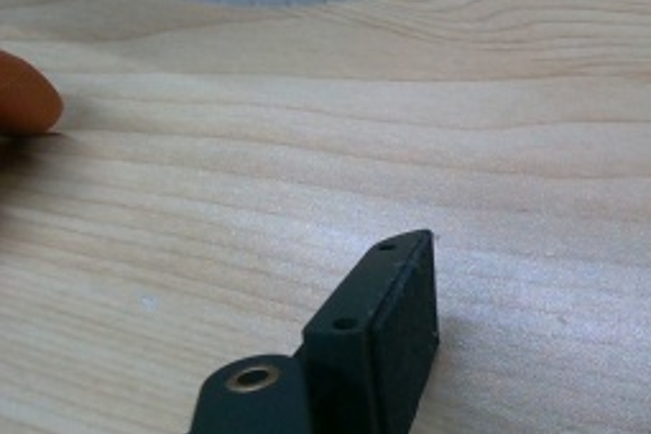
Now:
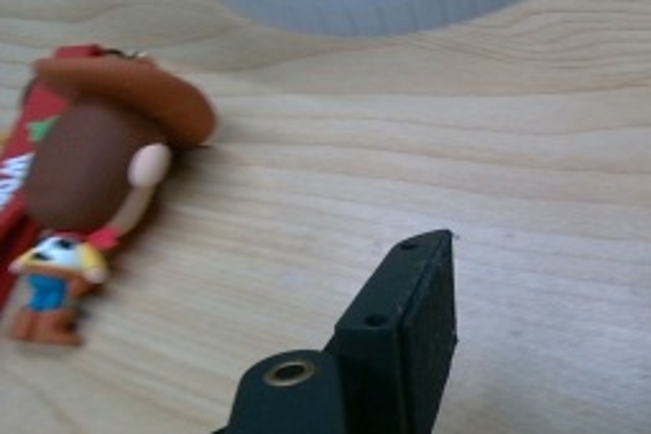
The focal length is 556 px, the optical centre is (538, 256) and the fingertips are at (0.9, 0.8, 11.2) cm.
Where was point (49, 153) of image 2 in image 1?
out of view
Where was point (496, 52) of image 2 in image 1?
[417, 30]
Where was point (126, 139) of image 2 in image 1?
out of view
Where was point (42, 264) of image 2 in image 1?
out of view
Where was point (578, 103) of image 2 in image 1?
[508, 93]
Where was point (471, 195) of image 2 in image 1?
[380, 200]
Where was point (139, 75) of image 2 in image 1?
out of view
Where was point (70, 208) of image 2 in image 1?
out of view
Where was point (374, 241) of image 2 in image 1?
[257, 255]
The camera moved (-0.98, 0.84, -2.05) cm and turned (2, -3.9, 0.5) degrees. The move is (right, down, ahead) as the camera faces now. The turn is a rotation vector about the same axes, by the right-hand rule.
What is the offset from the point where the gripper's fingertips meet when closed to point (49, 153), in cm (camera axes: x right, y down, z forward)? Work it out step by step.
In image 1: out of view, so can't triangulate
Estimated depth ≈ 13.0 cm
Right of the camera ≈ -11.6 cm
Down from the camera ≈ -2.5 cm
Offset = (right, down, depth) - fingertips = (-11.6, -2.5, 13.0) - (0.9, 0.8, 11.2) = (-12.5, -3.3, 1.8) cm
Is that point where the fingertips would close? no
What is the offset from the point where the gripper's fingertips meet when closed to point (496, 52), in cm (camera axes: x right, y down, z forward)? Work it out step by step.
In image 1: (417, 30)
Lens distortion: small
Without the rotation = (417, 30) rotated by (-2, 3.9, -0.5) degrees = (456, 56)
Shift in x = 456 - 496 = -40 px
Pixels from centre = 456 - 538 = -82 px
Depth = (focal length * move right - pixels from centre * move ahead) / shift = (556 * (-0.98) - (-82) * (-2.05)) / (-40) = (-544.88 - 168.1) / (-40) = -712.98 / (-40) = 17.8 cm
Right of the camera = (x - centre x) * depth / focal length = (496 - 538) * 17.8 / 556 = -1.3 cm
Down from the camera = (y - centre y) * depth / focal length = (52 - 256) * 17.8 / 556 = -6.5 cm
Offset = (right, down, depth) - fingertips = (-1.3, -6.5, 17.8) - (0.9, 0.8, 11.2) = (-2.2, -7.3, 6.6) cm
Is that point where the fingertips would close? no
